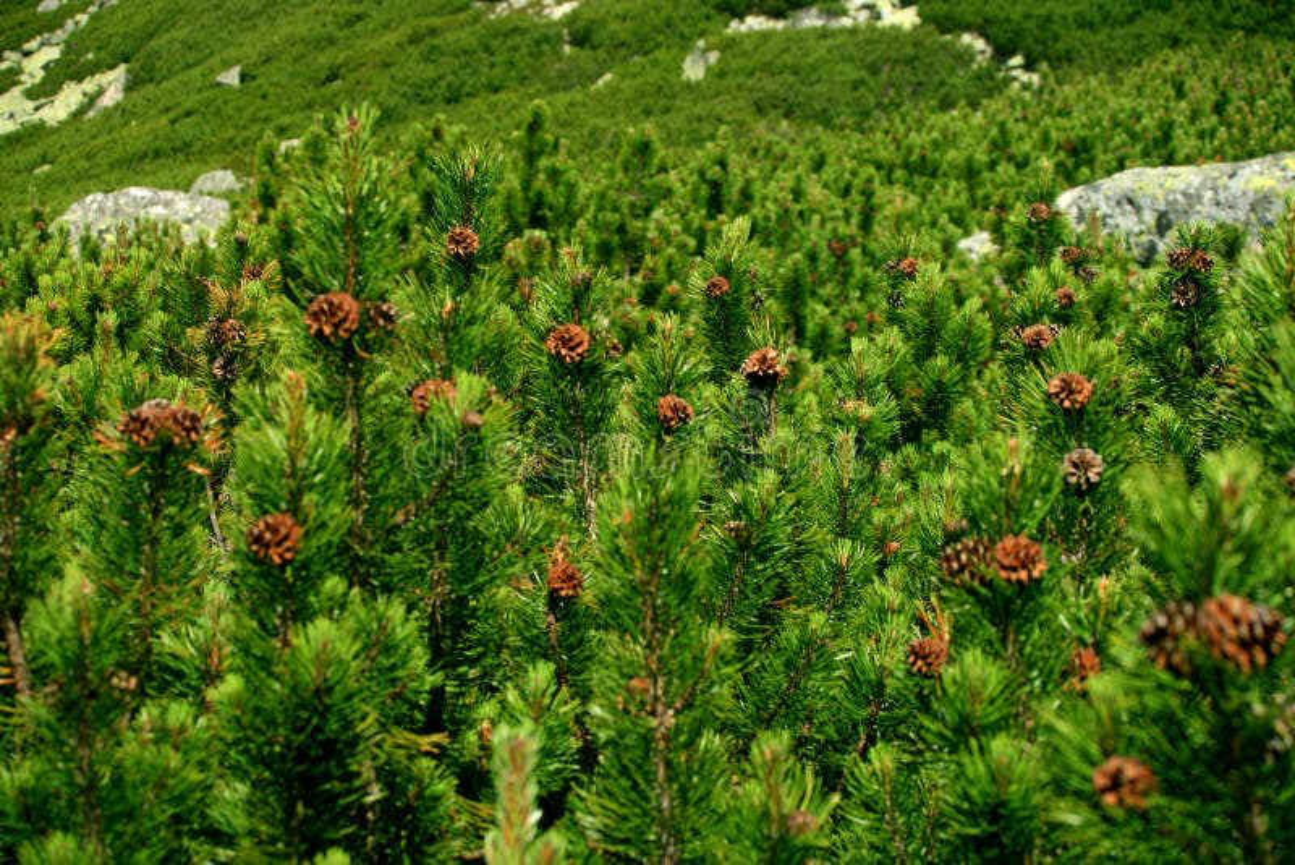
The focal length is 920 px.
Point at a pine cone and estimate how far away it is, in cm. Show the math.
Position in the image: (1240, 630)
Edges: (1200, 613), (1281, 650)
Span in the image = √((1281 - 1200)² + (650 - 613)²) = 89 px
Actual span ≈ 4.3 cm
Depth = focal length · actual span / span in the image = 920 · 4.3 / 89 = 44.4 cm
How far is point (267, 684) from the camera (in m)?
0.511
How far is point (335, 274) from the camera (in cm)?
57.5
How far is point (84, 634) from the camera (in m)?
0.500
